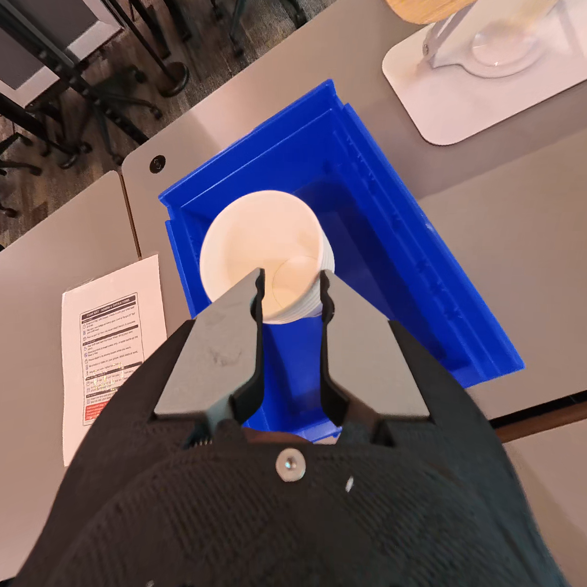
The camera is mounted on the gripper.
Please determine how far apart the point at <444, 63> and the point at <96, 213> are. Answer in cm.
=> roughly 58.1 centimetres
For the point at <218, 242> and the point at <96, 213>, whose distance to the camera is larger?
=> the point at <96, 213>
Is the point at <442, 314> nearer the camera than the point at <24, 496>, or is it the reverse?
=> the point at <442, 314>
